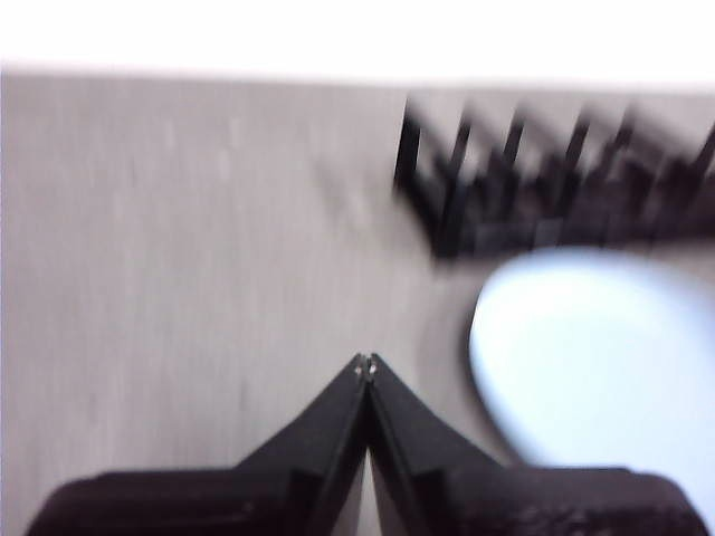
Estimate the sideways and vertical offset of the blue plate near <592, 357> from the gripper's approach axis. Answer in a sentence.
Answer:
To line the gripper up with the blue plate near <592, 357> in its own frame, it should move 13.7 centimeters to the right and 8.6 centimeters down.
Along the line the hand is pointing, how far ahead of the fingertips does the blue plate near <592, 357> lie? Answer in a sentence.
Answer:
The along-axis distance from the fingertips to the blue plate near <592, 357> works out to 15.4 centimeters.
